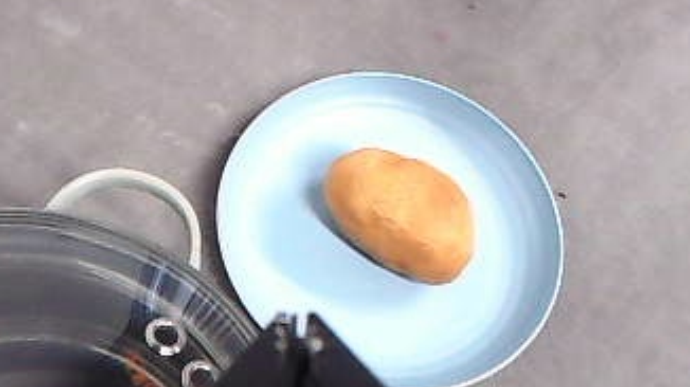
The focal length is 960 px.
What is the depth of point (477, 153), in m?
0.590
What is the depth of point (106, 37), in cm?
61.1
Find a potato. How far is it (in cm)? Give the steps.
Position in the image: (398, 214)
Edges: (327, 175), (475, 249)
Size in the image = √((475 - 327)² + (249 - 175)²) = 165 px
Physical size ≈ 9.0 cm
Distance from the camera = focal length · physical size / size in the image = 960 · 9.0 / 165 = 52.4 cm
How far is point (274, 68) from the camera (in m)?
0.616
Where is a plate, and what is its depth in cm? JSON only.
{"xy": [284, 214], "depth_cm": 56.1}
